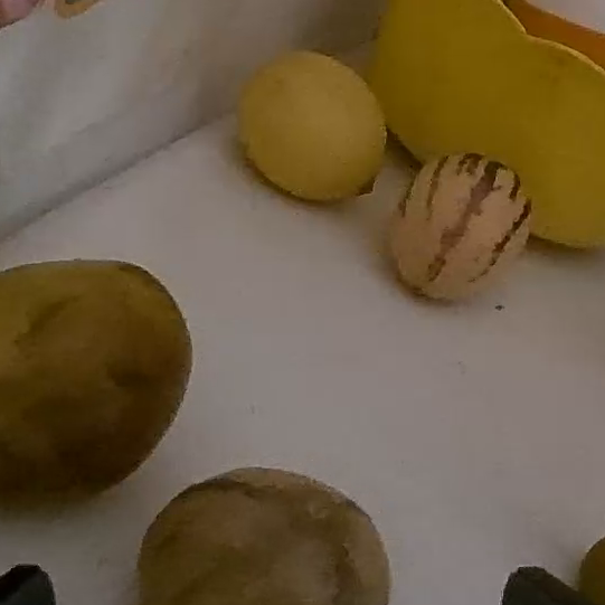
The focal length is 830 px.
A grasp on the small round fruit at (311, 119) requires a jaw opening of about 0.055 metres.
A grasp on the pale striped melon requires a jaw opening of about 0.044 metres.
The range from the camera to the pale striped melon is 0.275 metres.
